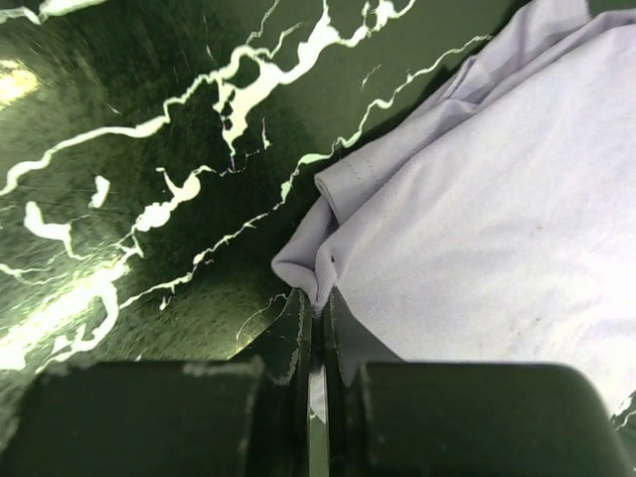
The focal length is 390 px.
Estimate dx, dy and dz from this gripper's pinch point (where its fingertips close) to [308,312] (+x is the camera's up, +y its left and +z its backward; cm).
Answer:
(-0.1, 0.2, 3.5)

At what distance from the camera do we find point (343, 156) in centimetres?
16.9

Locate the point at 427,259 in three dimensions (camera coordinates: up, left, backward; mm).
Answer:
(-8, -51, -188)

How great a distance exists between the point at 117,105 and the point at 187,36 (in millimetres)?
34

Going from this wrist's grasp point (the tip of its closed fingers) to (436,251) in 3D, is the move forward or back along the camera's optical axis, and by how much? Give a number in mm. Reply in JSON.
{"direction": "forward", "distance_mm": 40}

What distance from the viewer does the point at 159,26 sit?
5.17 inches

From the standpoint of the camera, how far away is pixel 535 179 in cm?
20.3

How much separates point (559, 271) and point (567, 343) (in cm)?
5.1

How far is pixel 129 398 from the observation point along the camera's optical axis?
1.28 inches

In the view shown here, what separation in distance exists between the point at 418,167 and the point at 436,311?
78 millimetres

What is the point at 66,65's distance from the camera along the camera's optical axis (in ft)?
0.407

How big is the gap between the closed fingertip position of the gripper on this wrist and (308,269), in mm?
10

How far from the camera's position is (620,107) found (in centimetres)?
21.5

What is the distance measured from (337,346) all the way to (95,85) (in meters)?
0.117

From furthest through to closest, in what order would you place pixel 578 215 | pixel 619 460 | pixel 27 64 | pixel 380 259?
pixel 578 215 > pixel 380 259 > pixel 27 64 > pixel 619 460

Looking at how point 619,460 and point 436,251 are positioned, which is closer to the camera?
point 619,460

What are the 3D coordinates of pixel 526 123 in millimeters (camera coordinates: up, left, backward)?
(58, -100, -189)

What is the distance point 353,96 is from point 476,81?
0.203 feet

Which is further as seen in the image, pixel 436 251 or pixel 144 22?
pixel 436 251

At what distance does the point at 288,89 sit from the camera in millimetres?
153

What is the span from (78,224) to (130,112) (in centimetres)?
4.3

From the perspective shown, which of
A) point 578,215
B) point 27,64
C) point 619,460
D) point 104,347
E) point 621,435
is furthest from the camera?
point 621,435

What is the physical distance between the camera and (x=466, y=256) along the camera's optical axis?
198mm

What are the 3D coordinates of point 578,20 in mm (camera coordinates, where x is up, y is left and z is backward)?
(111, -128, -192)

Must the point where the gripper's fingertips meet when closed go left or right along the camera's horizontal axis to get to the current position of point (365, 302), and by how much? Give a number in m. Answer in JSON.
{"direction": "right", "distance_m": 0.022}

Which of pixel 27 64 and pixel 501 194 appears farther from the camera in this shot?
pixel 501 194

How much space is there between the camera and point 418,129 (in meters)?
0.168
